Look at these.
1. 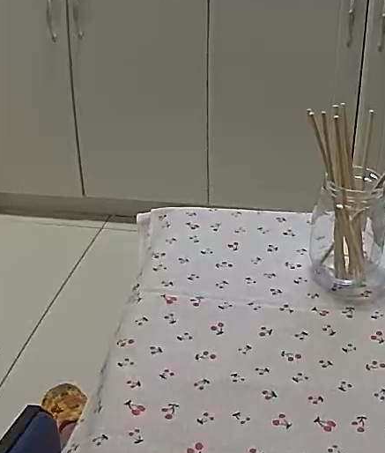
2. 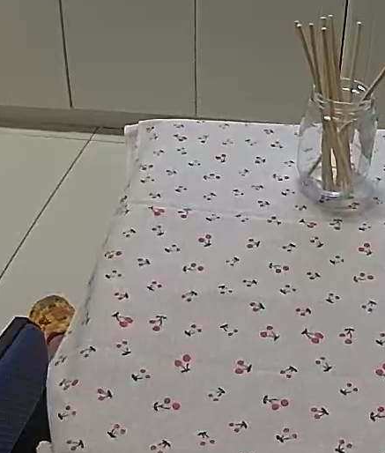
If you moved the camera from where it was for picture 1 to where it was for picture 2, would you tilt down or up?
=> down
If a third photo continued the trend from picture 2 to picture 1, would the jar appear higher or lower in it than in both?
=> lower
